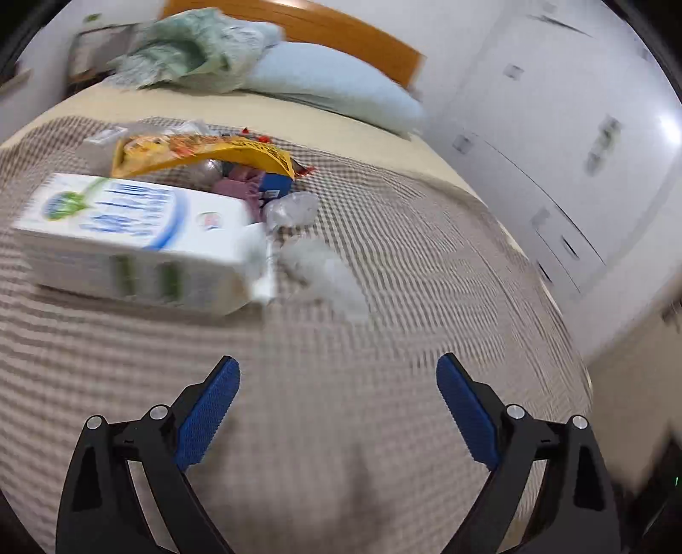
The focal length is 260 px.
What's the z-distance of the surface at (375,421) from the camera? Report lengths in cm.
I'd say 19.3 cm.
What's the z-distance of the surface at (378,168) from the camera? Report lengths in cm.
I'd say 60.8 cm.
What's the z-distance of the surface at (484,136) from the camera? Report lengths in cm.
I'd say 137.8 cm.
